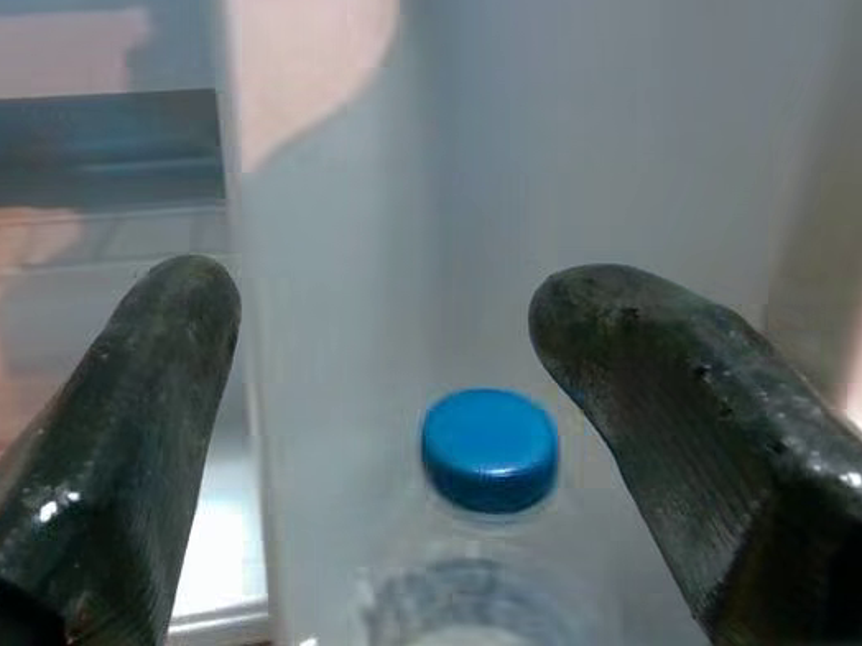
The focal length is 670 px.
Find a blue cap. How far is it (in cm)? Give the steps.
Pixel: (487, 449)
Edges: (420, 452), (558, 452)
Size in pixels = 558 - 420 = 138 px
Physical size ~ 2.6 cm
Distance from the camera = focal length * physical size / size in pixels = 670 * 2.6 / 138 = 12.6 cm
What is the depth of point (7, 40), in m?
0.356
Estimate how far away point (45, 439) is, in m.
0.061
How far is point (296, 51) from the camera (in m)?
0.150
